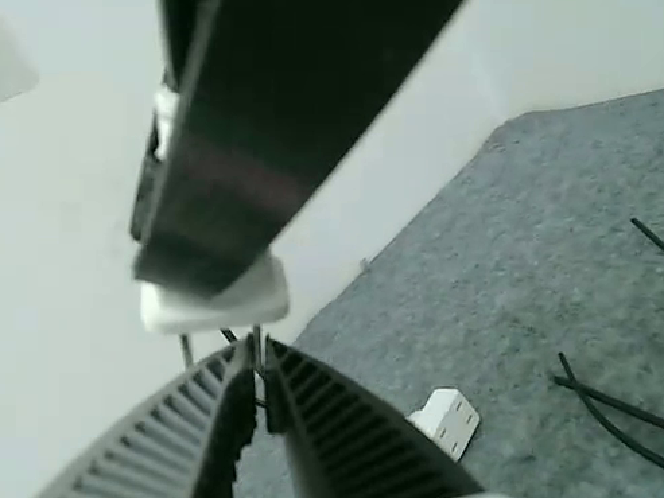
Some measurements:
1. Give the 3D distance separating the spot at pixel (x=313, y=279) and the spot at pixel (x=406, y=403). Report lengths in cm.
I'd say 21.5cm.
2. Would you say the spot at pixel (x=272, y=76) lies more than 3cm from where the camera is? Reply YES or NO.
YES.
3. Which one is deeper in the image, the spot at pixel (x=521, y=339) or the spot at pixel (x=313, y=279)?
I think the spot at pixel (x=313, y=279).
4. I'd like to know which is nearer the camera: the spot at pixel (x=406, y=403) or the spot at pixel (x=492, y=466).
The spot at pixel (x=492, y=466) sits closer.
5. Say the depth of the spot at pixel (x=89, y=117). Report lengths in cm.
50.6cm from the camera.
